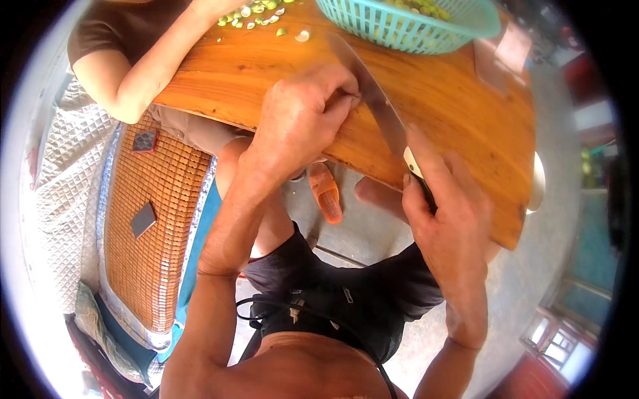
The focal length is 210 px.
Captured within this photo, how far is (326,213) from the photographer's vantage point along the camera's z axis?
0.851m

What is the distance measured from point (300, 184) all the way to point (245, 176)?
0.687 metres

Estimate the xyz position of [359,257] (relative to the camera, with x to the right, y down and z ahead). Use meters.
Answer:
(0.208, 0.223, 0.863)

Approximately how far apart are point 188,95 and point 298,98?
0.227 metres

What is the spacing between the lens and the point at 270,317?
0.398 meters

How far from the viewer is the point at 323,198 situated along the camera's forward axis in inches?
33.44

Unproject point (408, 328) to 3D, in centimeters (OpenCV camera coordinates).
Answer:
(51.4, 65.3, 86.1)

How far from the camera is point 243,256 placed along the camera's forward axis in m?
0.279

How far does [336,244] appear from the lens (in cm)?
88.3

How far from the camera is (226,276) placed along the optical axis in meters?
0.274

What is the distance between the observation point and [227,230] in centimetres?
23.2

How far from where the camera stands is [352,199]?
0.859 metres

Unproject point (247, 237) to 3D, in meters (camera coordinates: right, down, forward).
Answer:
(-0.085, 0.041, 0.258)

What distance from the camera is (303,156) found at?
0.182 meters
